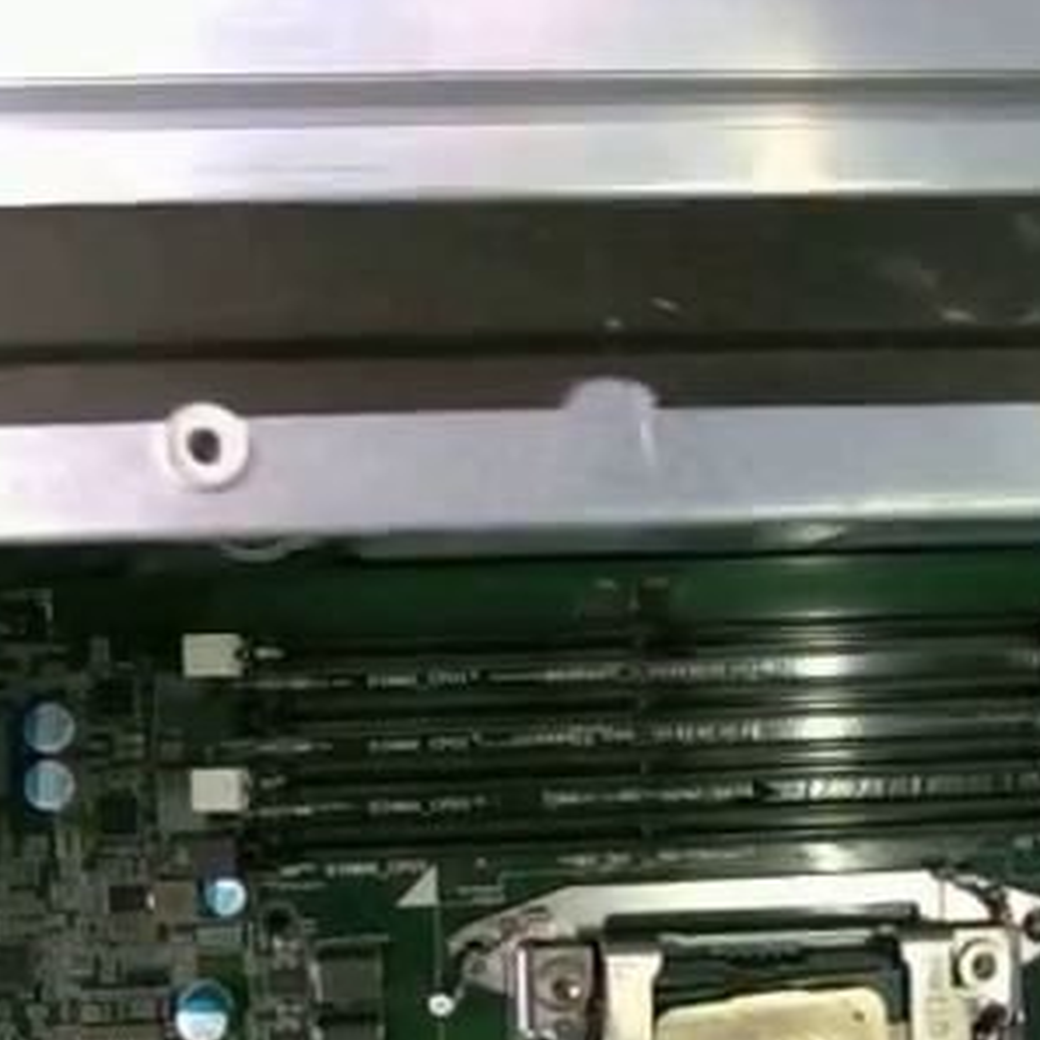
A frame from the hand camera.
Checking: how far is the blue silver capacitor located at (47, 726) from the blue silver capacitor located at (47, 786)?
9 mm
